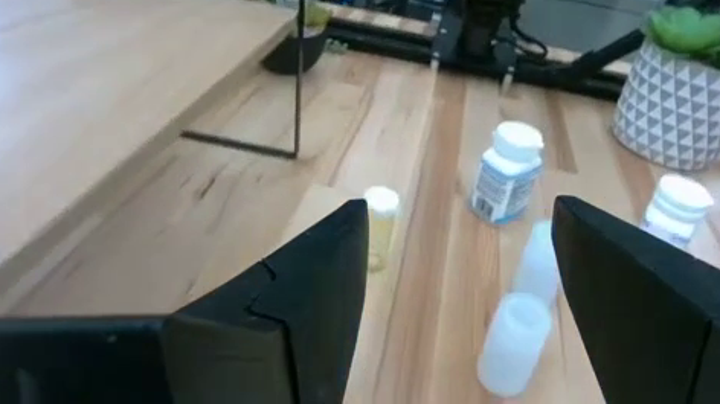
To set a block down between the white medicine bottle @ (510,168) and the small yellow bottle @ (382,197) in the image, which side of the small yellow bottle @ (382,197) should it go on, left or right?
right
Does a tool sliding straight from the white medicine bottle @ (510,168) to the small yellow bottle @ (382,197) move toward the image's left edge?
yes
